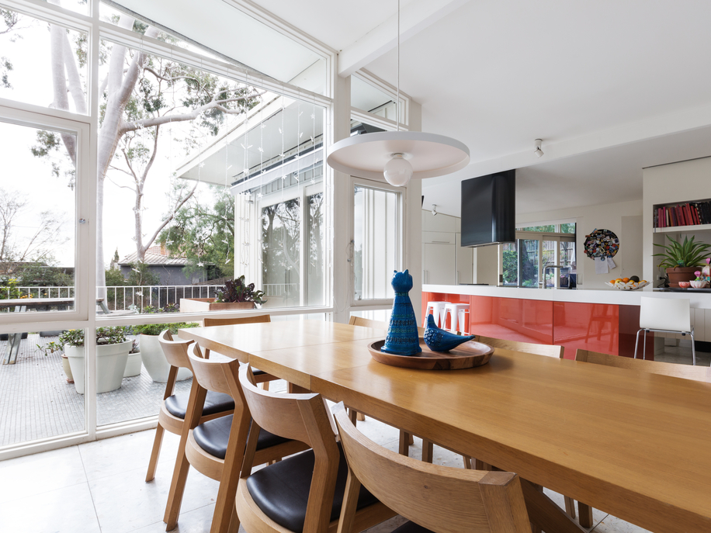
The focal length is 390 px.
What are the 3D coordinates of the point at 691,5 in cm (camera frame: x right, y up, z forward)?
(234, 182, 270)

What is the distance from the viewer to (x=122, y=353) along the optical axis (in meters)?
2.68

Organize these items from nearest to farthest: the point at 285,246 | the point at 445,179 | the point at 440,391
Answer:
1. the point at 440,391
2. the point at 285,246
3. the point at 445,179

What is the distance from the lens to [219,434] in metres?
1.48

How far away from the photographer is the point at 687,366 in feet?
4.18

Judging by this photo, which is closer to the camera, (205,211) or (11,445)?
(11,445)

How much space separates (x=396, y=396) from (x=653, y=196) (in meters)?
6.07

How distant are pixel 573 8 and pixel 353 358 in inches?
118

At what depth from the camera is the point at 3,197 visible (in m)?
2.29

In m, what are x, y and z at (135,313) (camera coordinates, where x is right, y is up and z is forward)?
(-1.48, -0.31, 2.69)

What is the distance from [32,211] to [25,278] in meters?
0.40

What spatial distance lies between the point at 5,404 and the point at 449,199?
720 centimetres

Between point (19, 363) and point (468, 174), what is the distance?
18.8ft

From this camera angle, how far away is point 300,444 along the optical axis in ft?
4.67

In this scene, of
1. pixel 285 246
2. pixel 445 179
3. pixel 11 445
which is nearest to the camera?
pixel 11 445

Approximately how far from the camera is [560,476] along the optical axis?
645mm

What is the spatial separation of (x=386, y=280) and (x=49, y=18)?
3236mm

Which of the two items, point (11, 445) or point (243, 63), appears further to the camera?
point (243, 63)

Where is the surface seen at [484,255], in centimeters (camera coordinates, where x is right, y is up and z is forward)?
(320, 27, 968)

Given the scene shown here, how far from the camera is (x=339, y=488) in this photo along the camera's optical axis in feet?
3.57

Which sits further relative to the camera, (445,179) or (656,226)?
(445,179)

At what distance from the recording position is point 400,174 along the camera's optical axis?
1760mm

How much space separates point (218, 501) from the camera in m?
1.31
